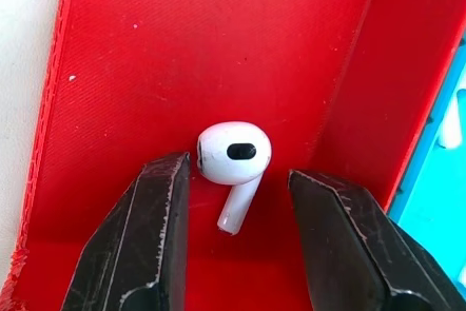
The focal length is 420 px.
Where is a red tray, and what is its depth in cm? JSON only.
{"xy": [333, 61], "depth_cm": 10.5}
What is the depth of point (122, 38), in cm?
9.0
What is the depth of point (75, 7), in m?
0.09
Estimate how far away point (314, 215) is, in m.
0.09
